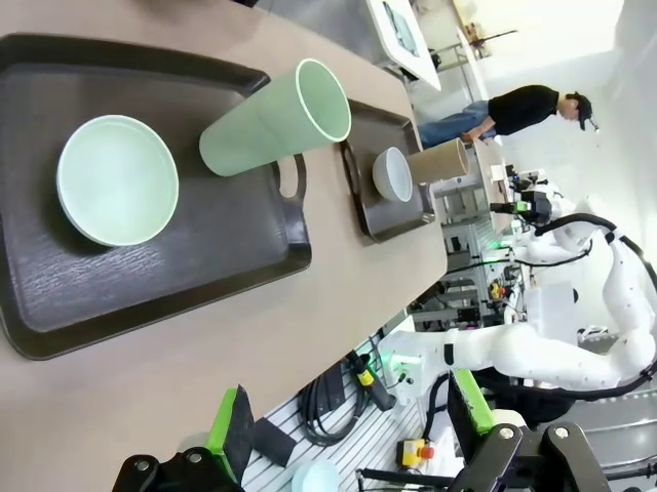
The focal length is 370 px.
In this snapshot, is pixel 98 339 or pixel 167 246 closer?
pixel 98 339

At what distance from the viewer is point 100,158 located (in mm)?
305

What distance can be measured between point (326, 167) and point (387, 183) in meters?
0.153

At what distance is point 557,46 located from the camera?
3463 millimetres

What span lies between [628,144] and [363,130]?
4542 millimetres

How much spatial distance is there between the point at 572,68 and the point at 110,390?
16.966ft

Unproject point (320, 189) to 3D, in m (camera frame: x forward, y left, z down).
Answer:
(0.716, 0.003, -0.126)

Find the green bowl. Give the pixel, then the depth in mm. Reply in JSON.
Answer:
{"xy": [118, 179], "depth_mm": 321}

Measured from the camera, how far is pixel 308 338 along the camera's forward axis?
2.029 ft

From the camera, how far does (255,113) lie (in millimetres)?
374

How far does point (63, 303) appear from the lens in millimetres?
271

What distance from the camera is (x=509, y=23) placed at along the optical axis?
3.656 m

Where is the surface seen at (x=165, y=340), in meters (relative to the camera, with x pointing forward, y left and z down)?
(0.370, 0.169, 0.094)

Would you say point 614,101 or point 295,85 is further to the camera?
point 614,101

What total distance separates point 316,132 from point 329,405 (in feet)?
2.190

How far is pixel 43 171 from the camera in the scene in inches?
10.40

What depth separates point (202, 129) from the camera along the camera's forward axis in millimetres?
454

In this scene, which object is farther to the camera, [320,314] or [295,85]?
[320,314]
